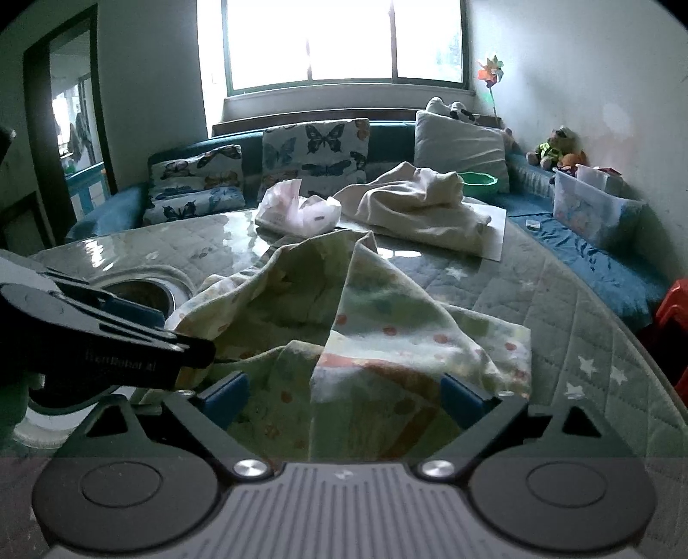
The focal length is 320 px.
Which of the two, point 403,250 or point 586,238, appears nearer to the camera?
point 403,250

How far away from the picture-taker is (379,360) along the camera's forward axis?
16.1 cm

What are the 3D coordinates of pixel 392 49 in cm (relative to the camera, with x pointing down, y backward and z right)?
(-212.3, -211.0, 41.3)

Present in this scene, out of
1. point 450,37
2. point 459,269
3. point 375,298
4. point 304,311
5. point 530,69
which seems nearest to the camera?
point 375,298

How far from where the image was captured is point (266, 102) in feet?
7.102

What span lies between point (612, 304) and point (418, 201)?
0.799 meters

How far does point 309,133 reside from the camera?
5.340 ft

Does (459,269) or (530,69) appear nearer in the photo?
(459,269)

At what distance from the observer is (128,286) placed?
36.9 centimetres

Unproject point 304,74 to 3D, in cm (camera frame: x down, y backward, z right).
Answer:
(-188.1, -220.8, -34.2)

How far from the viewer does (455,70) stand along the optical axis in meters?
2.243

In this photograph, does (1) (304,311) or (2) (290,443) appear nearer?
(2) (290,443)

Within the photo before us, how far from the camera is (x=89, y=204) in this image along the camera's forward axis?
8.490ft

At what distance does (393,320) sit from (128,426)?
0.169 meters

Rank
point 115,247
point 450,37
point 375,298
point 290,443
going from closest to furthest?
point 290,443 → point 375,298 → point 115,247 → point 450,37

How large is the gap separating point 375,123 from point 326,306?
6.006 ft

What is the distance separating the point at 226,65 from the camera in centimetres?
204.0

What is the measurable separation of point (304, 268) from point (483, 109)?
2690 mm

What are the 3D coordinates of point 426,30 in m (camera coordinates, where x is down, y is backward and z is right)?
(-2.364, -2.018, 0.724)

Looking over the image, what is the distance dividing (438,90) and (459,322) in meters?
2.777

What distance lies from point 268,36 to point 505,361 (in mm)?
2947

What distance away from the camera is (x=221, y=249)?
1.417 feet

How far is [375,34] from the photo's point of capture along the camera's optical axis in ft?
6.676
